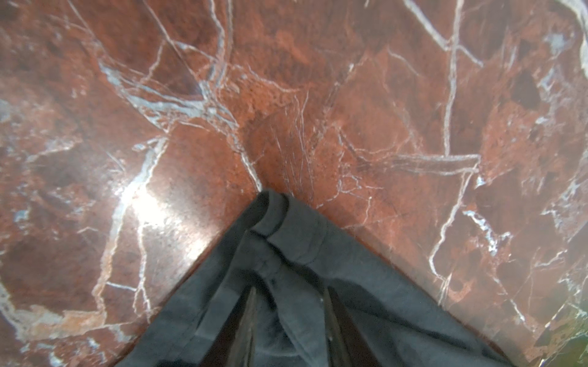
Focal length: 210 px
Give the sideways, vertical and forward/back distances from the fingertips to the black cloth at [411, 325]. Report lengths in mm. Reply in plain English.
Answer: 86 millimetres right, 64 millimetres down and 26 millimetres forward in the gripper frame.
